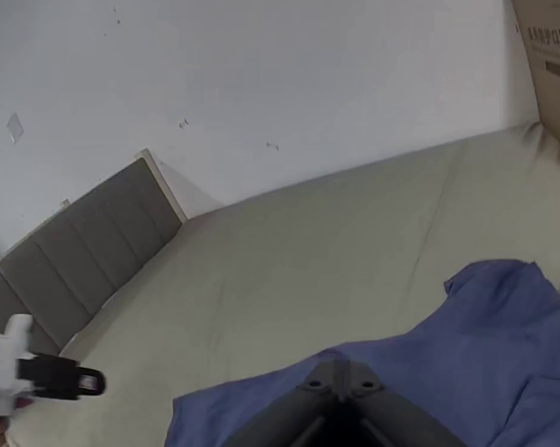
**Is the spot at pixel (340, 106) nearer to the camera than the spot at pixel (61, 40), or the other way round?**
spot at pixel (340, 106)

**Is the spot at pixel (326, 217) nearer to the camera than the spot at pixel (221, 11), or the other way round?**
spot at pixel (326, 217)

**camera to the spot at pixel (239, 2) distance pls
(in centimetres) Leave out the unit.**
99.8

